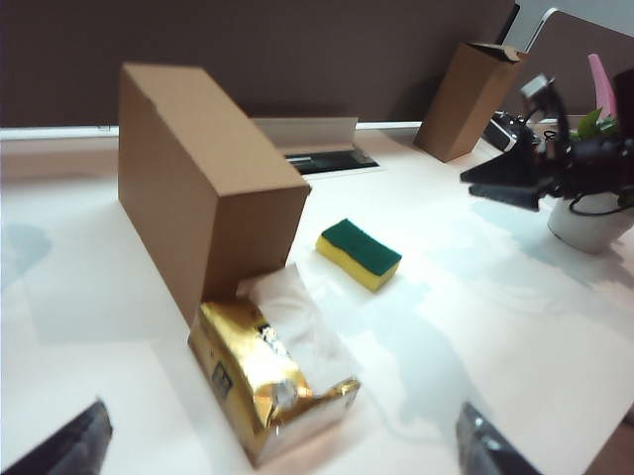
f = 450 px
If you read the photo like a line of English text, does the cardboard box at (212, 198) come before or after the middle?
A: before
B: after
A
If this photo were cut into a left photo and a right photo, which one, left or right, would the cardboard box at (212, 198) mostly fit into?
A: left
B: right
A
